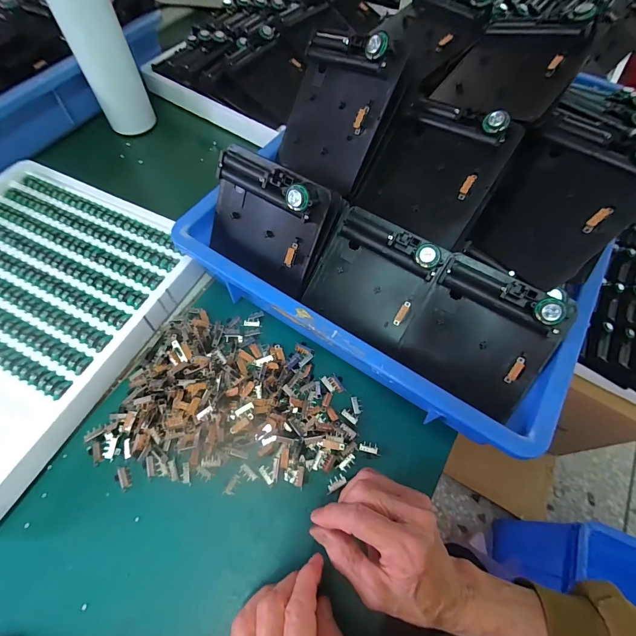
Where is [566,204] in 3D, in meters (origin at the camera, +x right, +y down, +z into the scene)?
(0.209, -0.095, 0.292)

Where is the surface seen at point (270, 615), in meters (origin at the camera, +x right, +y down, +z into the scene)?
(-0.031, 0.192, 0.225)

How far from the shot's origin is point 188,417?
0.31 metres

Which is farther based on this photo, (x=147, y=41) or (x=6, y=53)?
(x=147, y=41)

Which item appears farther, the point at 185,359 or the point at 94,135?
the point at 94,135

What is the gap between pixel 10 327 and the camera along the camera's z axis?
329 millimetres

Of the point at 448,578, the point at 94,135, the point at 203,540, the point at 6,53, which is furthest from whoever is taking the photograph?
the point at 94,135

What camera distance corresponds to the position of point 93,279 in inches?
14.08

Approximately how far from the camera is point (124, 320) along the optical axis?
0.33 m

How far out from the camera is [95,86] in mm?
458

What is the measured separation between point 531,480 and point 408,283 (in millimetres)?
997

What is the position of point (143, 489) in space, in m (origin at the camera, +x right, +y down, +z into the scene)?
(-0.145, 0.143, 0.290)

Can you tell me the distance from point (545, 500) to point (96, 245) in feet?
3.95

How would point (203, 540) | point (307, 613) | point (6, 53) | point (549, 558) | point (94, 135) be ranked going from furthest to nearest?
point (549, 558)
point (94, 135)
point (6, 53)
point (203, 540)
point (307, 613)

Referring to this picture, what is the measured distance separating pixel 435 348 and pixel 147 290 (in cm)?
28.8

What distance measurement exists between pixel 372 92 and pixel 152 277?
0.910 ft

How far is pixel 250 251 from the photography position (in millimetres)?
344

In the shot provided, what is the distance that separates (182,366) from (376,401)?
18.6 cm

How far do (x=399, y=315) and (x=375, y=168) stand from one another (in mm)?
150

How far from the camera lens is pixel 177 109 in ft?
1.75

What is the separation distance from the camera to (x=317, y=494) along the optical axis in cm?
29.3

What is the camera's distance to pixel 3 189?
1.381 feet

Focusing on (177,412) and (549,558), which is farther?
(549,558)
